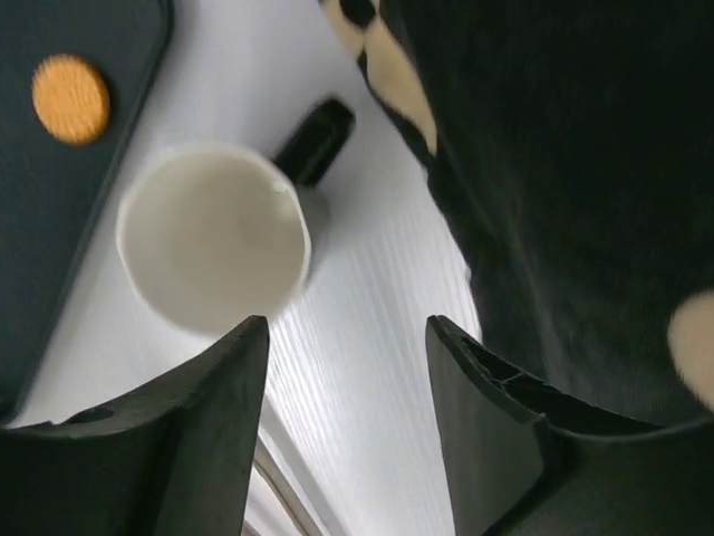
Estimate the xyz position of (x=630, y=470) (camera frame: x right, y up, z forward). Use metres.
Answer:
(0.026, -0.019, 0.046)

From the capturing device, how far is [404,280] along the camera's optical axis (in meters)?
0.306

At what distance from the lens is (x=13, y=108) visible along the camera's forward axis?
0.307 metres

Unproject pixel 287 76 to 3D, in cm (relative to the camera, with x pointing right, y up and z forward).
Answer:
(-4.2, 11.4, 28.8)

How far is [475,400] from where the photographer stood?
0.087 meters

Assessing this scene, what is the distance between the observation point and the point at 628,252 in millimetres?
146

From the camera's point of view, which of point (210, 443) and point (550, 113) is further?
point (550, 113)

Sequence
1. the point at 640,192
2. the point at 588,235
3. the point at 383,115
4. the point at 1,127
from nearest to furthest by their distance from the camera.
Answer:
1. the point at 640,192
2. the point at 588,235
3. the point at 383,115
4. the point at 1,127

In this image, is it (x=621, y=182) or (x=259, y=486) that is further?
(x=259, y=486)

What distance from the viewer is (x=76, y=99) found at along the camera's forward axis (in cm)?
29.0

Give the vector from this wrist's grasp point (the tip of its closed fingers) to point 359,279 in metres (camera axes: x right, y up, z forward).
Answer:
(0.005, 0.010, 0.160)

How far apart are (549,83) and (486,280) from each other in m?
0.153

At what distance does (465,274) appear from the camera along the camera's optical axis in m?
0.301

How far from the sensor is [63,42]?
296 millimetres

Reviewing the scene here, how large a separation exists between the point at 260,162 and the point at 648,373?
0.157 meters

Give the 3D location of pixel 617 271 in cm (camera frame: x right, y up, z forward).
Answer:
(8.2, -0.1, 15.3)

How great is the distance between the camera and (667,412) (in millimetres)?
158

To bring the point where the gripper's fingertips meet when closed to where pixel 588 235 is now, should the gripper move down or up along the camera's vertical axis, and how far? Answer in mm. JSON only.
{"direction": "up", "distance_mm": 28}

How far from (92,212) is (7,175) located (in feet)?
0.213

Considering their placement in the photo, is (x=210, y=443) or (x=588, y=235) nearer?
(x=210, y=443)

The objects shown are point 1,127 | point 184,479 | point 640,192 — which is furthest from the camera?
point 1,127

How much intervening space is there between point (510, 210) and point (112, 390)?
303 mm

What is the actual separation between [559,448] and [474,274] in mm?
243

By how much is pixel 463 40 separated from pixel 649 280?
0.322 feet

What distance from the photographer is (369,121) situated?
0.288 m

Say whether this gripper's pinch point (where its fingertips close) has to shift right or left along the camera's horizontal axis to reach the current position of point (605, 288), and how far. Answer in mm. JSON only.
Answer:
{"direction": "right", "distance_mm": 86}

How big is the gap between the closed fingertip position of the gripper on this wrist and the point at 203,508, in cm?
7.5
